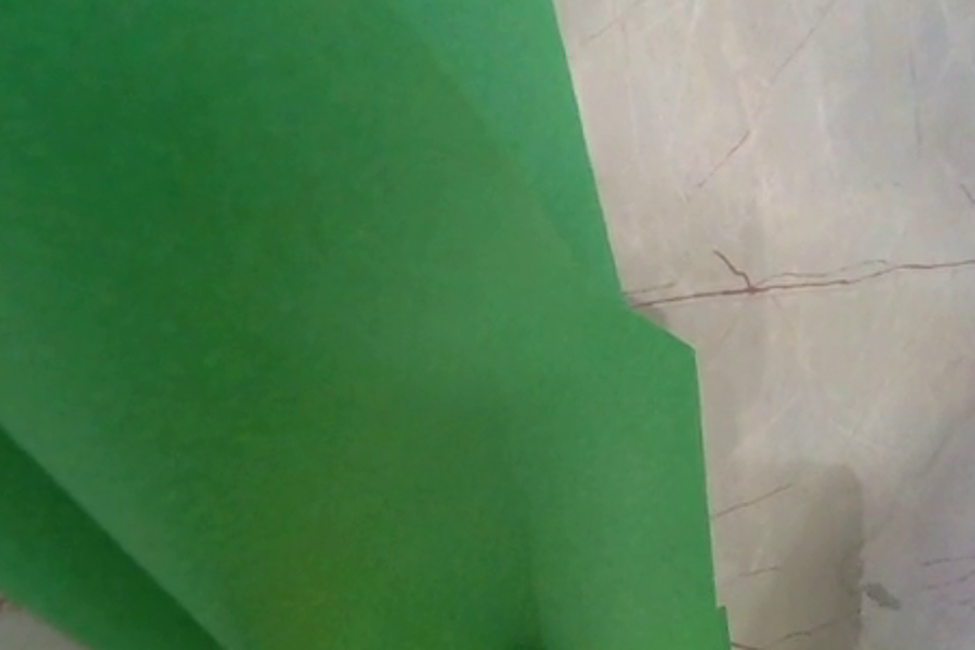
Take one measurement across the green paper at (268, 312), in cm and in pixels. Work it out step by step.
Physical span ≈ 4.6 cm
Opposite edges: (65, 491), (484, 125)
Apparent span = √((484 - 65)² + (491 - 125)²) = 556 px
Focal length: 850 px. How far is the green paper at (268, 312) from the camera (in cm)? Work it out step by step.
Depth = focal length · physical span / apparent span = 850 · 4.6 / 556 = 7.0 cm
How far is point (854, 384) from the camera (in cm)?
11.6
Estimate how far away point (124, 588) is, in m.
0.07
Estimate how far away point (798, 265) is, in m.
0.10
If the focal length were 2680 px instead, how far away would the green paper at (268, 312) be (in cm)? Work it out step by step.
Depth = focal length · physical span / apparent span = 2680 · 4.6 / 556 = 22.2 cm
